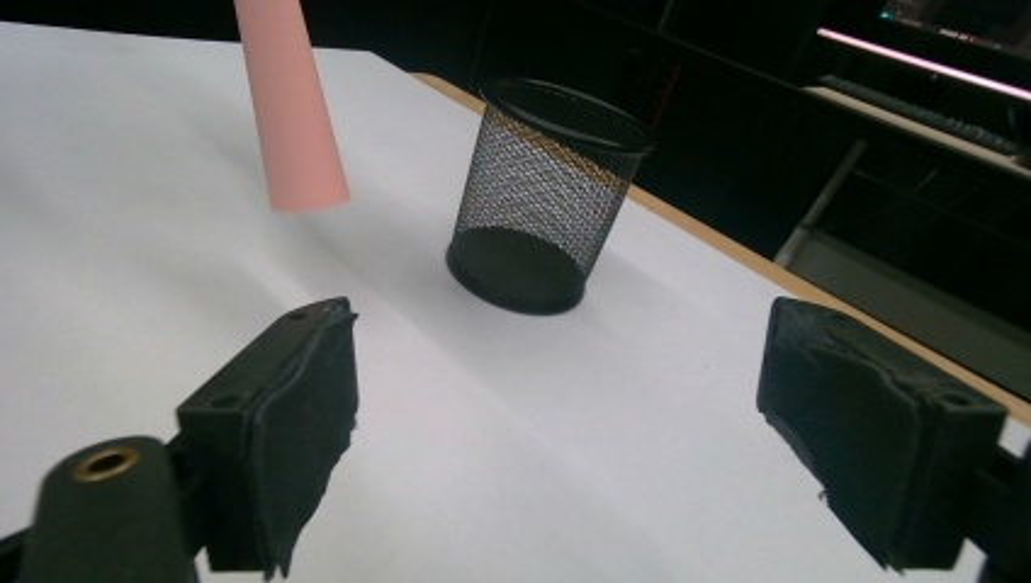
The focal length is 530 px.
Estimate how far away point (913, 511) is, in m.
0.065
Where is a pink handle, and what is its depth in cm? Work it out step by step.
Pixel: (305, 178)
Opposite edges: (255, 110), (321, 93)
Span in pixels = sqrt((321 - 255)^2 + (110 - 93)^2) = 68 px
True span: about 2.5 cm
Depth = focal length * true span / span in pixels = 530 * 2.5 / 68 = 19.5 cm
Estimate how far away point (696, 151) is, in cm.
173.7
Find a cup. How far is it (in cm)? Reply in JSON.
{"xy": [560, 151], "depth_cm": 23.1}
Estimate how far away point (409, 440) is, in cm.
19.3
